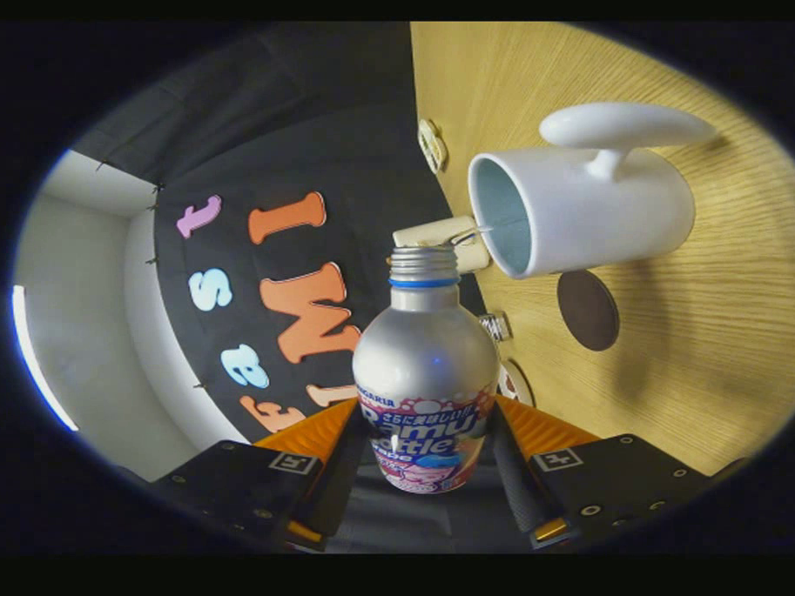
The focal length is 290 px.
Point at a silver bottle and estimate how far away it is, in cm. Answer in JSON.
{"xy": [423, 356], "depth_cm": 9.9}
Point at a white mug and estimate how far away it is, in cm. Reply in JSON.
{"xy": [582, 202], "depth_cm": 7.2}
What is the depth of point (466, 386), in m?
0.10
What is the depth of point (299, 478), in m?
0.06
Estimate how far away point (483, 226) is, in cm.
13.0
